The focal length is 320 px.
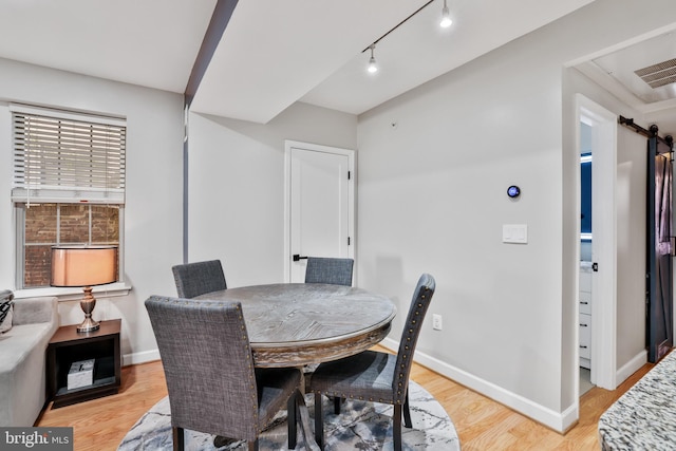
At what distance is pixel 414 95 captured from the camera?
3033mm

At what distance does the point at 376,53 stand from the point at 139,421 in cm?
300

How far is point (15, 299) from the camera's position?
7.79 feet

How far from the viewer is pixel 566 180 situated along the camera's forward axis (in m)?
2.03

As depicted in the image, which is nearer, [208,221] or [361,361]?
[361,361]

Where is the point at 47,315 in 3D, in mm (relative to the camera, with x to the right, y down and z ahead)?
(-2155, 665, 2387)

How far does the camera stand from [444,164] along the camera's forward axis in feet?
9.02

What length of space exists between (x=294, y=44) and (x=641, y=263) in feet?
11.3

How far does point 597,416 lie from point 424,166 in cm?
219

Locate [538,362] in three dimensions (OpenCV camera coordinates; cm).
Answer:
(131, 90, 212)

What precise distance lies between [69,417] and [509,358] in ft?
9.83

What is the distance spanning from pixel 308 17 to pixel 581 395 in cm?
317

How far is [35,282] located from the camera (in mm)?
2637

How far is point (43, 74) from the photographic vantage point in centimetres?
258

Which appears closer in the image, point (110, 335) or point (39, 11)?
point (39, 11)

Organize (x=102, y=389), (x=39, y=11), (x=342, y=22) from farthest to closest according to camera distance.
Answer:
(x=102, y=389) → (x=39, y=11) → (x=342, y=22)

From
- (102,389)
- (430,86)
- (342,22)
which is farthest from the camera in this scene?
(430,86)

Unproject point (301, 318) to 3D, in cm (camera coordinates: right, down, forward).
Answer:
(-19, 48, 168)

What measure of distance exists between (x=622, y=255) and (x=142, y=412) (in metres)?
3.82

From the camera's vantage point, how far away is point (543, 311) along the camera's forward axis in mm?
2092

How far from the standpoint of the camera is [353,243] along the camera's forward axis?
374cm

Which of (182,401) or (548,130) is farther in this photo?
(548,130)

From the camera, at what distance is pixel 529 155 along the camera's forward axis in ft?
7.10
